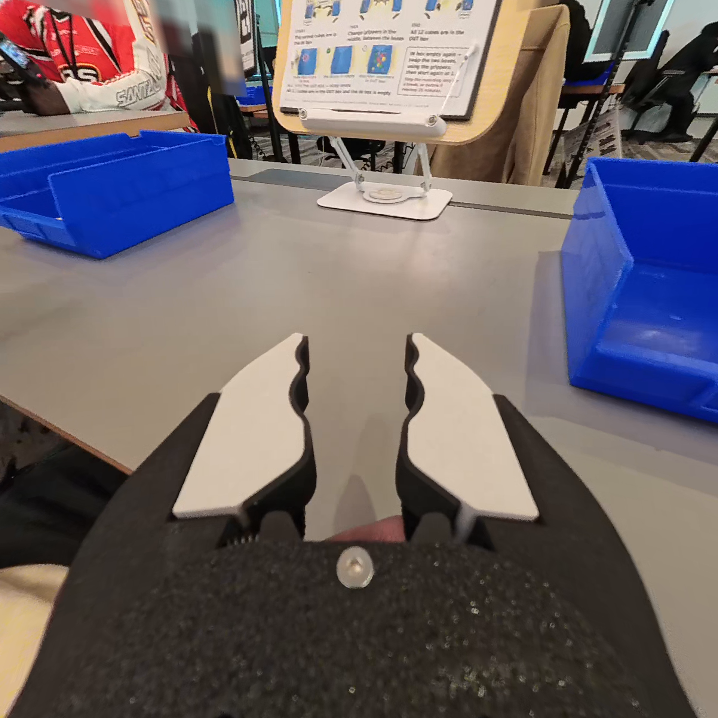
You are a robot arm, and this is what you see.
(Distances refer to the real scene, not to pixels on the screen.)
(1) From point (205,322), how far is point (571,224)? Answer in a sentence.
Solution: The straight-line distance between point (205,322) and point (571,224) is 430 mm.
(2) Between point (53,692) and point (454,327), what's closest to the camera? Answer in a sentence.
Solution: Comparing point (53,692) and point (454,327), the smaller distance from the camera belongs to point (53,692).
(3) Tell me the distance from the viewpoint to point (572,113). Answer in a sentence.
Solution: Point (572,113) has a depth from the camera of 3645 mm.
